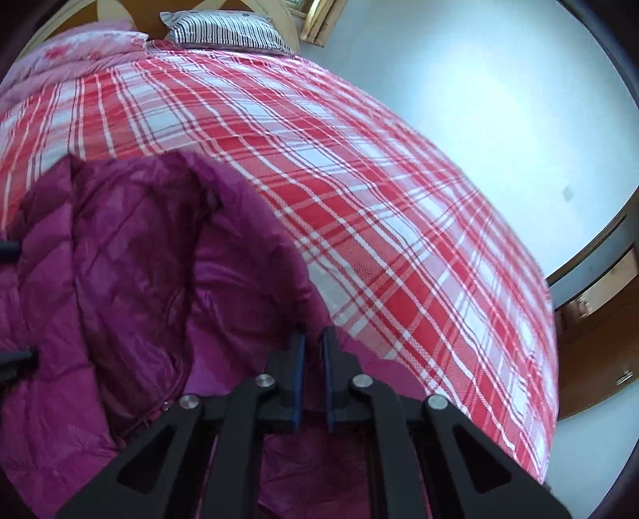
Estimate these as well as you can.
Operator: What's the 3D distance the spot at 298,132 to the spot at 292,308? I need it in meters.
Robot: 0.325 meters
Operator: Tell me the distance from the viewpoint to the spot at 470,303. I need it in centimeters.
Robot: 28.0 centimeters
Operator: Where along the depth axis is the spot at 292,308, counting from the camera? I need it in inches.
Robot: 4.9 inches
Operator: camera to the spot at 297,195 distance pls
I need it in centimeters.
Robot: 24.5 centimeters
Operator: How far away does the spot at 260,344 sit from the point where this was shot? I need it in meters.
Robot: 0.134 meters
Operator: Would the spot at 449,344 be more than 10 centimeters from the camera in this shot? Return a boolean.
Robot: true
